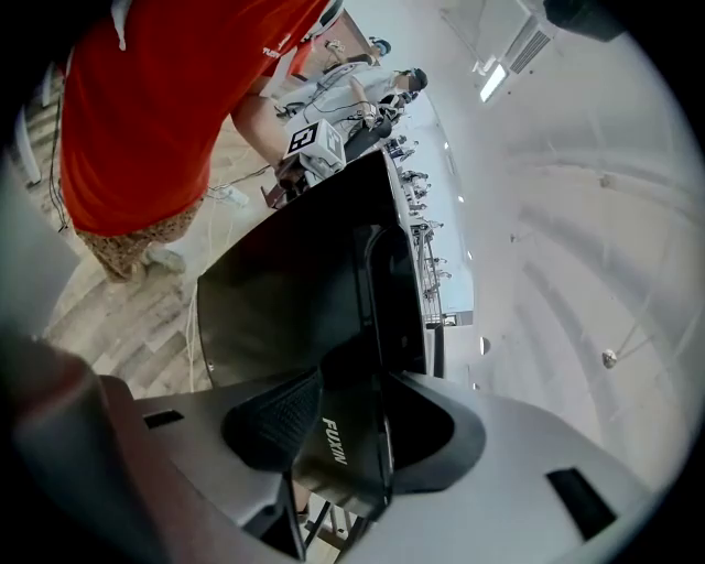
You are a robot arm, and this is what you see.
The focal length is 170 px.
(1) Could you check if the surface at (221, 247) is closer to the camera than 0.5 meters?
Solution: no
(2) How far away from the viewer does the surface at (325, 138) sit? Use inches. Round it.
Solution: 8 inches
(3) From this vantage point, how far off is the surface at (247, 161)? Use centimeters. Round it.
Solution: 115 centimeters
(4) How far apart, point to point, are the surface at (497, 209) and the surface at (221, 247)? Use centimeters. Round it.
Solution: 499 centimeters
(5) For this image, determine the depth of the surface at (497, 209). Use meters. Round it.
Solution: 2.99 meters
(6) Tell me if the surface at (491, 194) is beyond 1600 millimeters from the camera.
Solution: yes
